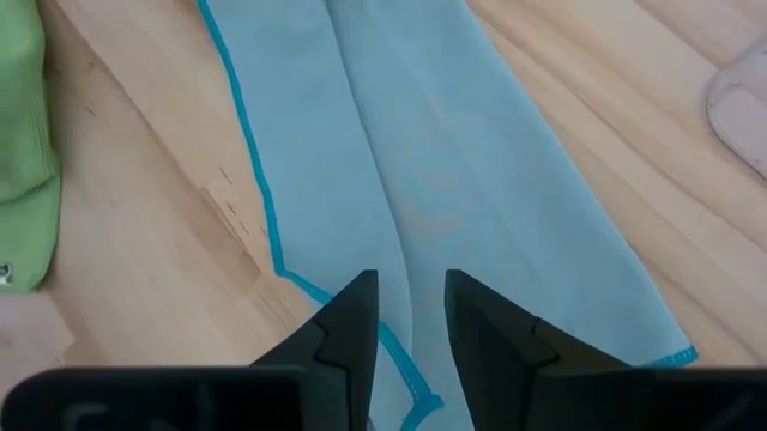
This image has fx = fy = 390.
If the image centre were the origin and the x-axis pointed right, would the cloth at x=30, y=183's x value be negative or positive?
=> Negative
From which side should air be blown at the cloth at x=30, y=183 to move it away from the photo's middle, left or right?
=> Right
